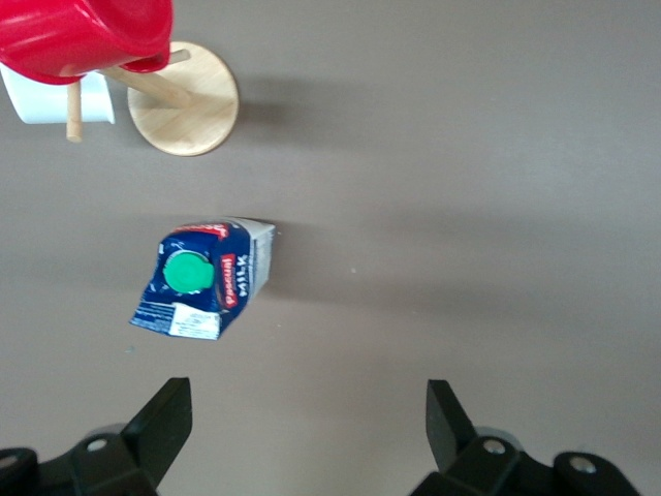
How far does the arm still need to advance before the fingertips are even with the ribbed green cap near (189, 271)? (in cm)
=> 14.2cm.
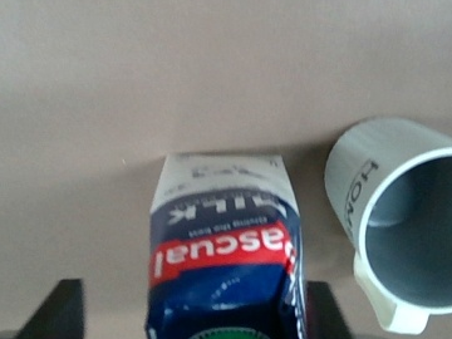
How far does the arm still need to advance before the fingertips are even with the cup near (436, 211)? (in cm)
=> 13.8cm.
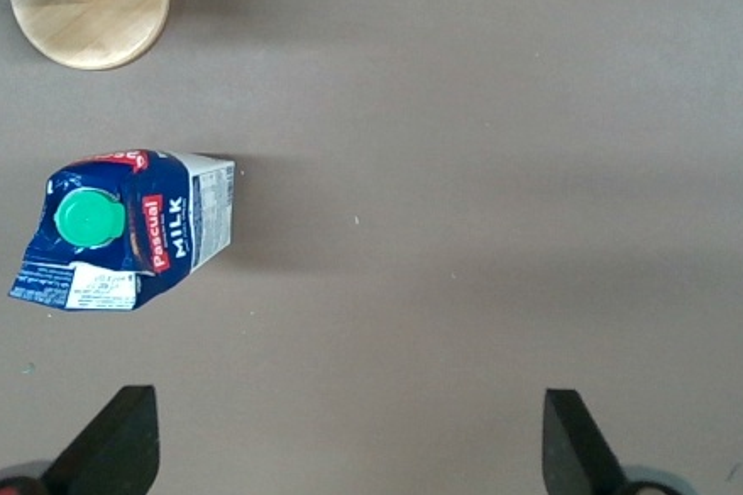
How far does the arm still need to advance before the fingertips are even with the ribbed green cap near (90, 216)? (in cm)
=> 19.1cm.
